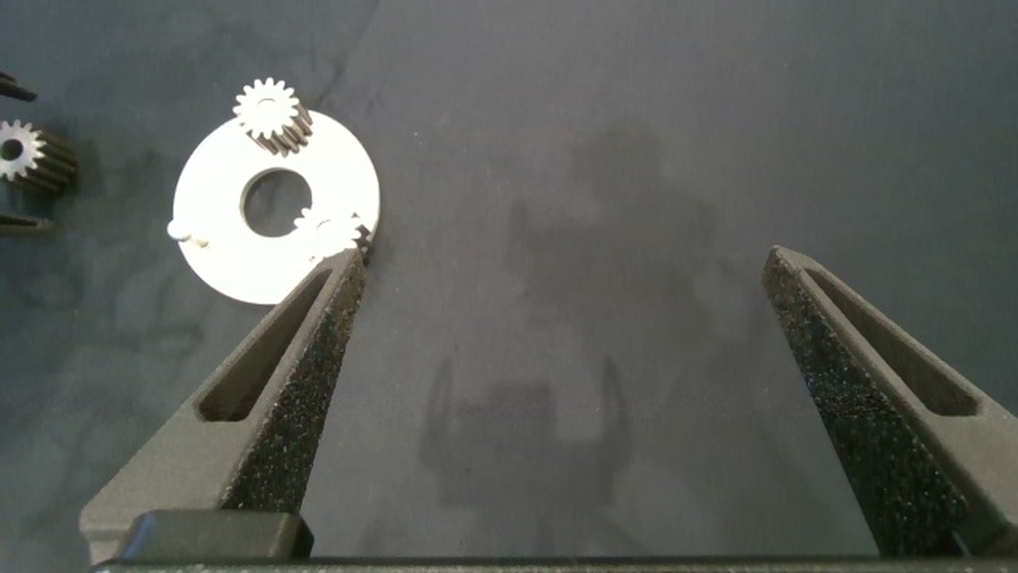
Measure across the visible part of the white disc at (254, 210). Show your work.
Actual size ~ 13.9 cm
Opposite edges: (186, 260), (355, 137)
Size in pixels = sqrt((355 - 186)**2 + (260 - 137)**2) = 209 px
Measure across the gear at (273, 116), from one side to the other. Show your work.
Actual size ~ 3.9 cm
Opposite edges: (248, 134), (298, 101)
Size in pixels = sqrt((298 - 248)**2 + (134 - 101)**2) = 60 px
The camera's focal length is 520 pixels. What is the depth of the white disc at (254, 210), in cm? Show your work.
Distance = focal length * actual size / size in pixels = 520 * 13.9 / 209 = 34.6 cm
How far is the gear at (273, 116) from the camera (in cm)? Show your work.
Distance = focal length * actual size / size in pixels = 520 * 3.9 / 60 = 33.8 cm
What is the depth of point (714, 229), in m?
0.352
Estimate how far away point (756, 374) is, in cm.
33.6
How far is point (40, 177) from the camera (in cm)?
33.9
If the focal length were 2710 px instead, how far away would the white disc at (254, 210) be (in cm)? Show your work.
Distance = focal length * actual size / size in pixels = 2710 * 13.9 / 209 = 180.2 cm
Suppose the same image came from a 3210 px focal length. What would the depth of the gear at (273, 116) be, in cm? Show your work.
Distance = focal length * actual size / size in pixels = 3210 * 3.9 / 60 = 208.7 cm
